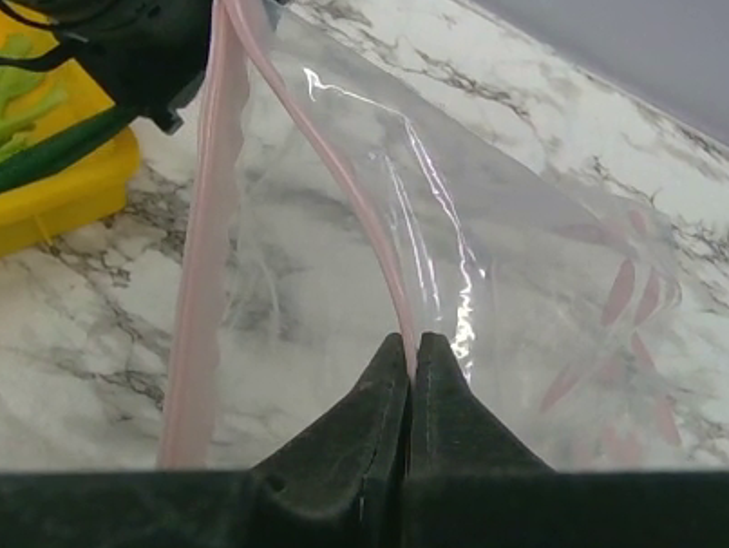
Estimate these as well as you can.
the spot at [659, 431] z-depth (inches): 17.1
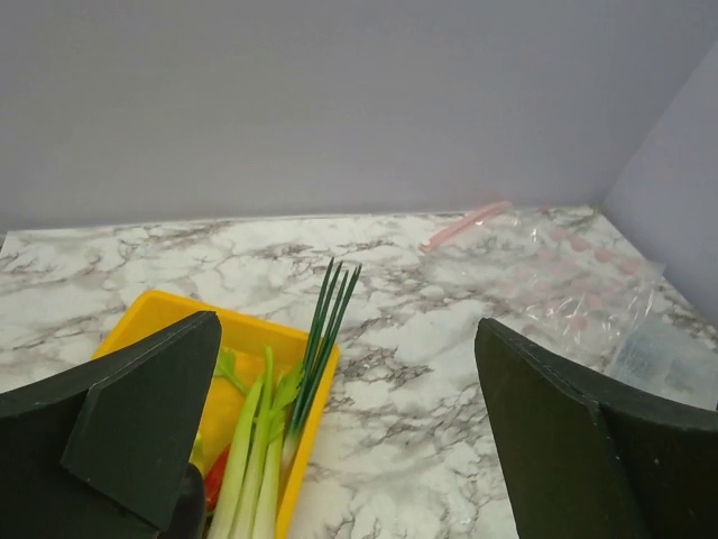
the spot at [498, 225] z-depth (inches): 34.2
